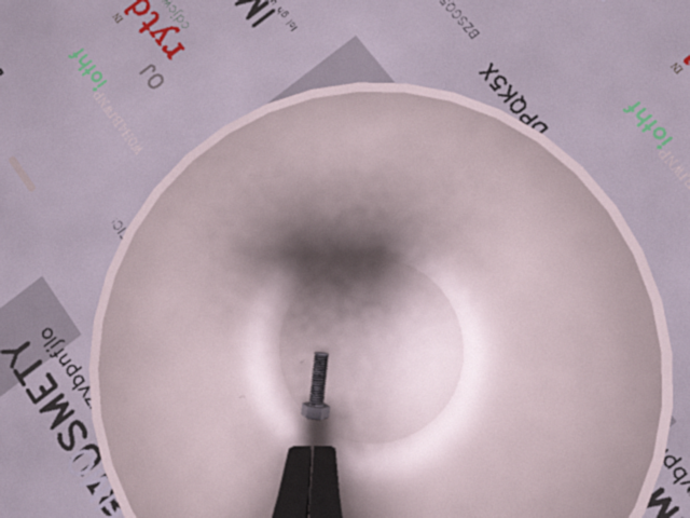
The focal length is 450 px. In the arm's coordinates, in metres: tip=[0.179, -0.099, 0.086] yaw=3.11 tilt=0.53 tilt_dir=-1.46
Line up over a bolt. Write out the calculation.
Bolt: at (317, 390)
Going straight down, the gripper lands at: (326, 417)
Offset right in the picture ≈ -0.003 m
Offset up in the picture ≈ 0.010 m
Picture right, in the arm's axes = (cos(yaw), sin(yaw)) = (cos(3.11), sin(3.11)) = (-1.000, 0.032)
Picture up, in the arm's axes = (-sin(yaw), cos(yaw)) = (-0.032, -1.000)
Move = offset right × picture right + offset up × picture up = -0.003 × (-1.000, 0.032) + 0.010 × (-0.032, -1.000) = (0.003, -0.010) m
New position = tip + move = (0.179, -0.099) + (0.003, -0.010) = (0.182, -0.109) m
Length of the move = √(0.003² + (-0.010)²) = 0.010 m
Already lined up (within 0.02 m)? 0.010 < 0.02, so yes
